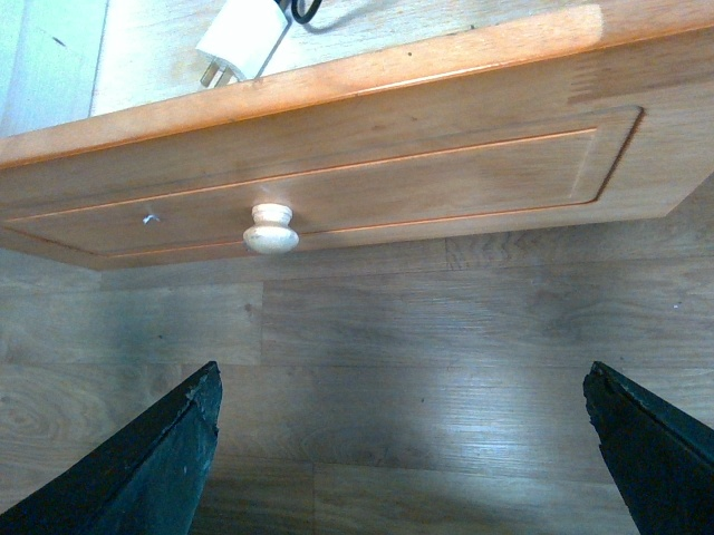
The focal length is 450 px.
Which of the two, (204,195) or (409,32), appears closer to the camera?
(204,195)

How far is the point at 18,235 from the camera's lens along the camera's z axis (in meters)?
0.244

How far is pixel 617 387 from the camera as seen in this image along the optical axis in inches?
3.46

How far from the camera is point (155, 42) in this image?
31.4cm

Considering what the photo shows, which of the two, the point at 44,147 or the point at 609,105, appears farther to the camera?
the point at 44,147

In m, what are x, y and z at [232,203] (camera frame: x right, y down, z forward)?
(-0.056, -0.031, 0.198)

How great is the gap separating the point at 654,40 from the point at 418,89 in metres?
0.057

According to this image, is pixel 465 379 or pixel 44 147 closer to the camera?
pixel 44 147

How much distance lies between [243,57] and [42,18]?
14.0cm

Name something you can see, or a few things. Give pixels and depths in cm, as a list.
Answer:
- charger (242, 41): 27.5 cm
- round pale knob (270, 227): 19.6 cm

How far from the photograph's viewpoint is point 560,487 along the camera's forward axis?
1.442 feet

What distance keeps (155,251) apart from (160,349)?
15.78 inches

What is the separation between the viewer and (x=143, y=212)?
0.684 feet

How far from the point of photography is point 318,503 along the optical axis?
0.511 m

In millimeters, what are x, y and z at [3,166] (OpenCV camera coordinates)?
(-136, -41, 169)

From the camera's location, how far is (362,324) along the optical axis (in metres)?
0.533

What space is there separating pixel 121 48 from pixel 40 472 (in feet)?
2.097

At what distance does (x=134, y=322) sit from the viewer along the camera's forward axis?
0.647 meters
